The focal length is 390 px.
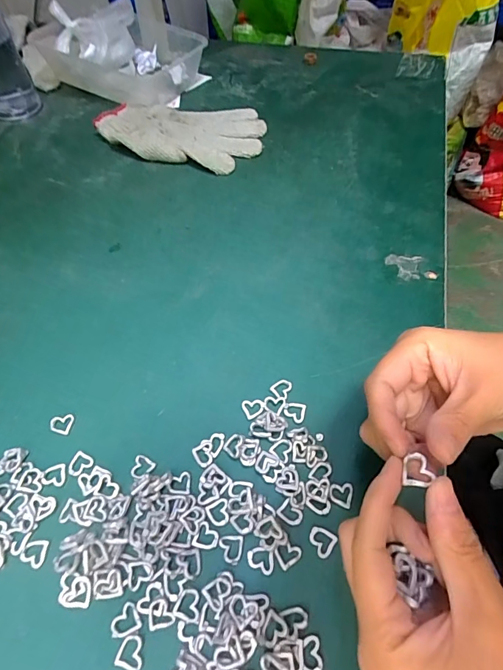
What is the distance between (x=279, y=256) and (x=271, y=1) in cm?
137.3

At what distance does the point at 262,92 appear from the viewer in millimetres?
565

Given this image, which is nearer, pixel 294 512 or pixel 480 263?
pixel 294 512

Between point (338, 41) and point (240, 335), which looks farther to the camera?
point (338, 41)

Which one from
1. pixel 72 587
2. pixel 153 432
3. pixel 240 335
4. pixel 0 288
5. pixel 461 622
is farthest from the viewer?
pixel 0 288

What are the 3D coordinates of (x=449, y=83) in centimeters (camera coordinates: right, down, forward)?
(65.6, -83.3, 130.1)

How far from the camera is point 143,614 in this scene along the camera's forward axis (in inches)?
8.43

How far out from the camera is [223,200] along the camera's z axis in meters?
0.424

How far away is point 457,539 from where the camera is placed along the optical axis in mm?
160

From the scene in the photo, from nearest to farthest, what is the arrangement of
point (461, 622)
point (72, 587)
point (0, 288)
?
point (461, 622)
point (72, 587)
point (0, 288)

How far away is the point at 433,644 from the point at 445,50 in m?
1.674

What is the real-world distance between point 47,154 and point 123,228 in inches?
7.39

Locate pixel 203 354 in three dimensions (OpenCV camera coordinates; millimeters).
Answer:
(-38, 15, 312)

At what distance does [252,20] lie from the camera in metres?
1.415

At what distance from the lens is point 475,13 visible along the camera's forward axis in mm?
1209

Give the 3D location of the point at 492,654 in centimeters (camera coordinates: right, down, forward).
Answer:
(8.5, 11.3, 13.9)

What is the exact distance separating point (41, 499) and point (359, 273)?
30.1cm

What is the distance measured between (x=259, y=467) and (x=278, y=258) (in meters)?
0.199

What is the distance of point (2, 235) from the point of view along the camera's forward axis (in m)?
0.397

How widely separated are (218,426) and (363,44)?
170.0 cm

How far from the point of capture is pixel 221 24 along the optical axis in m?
1.479

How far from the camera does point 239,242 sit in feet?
1.269

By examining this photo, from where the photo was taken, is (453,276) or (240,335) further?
(453,276)
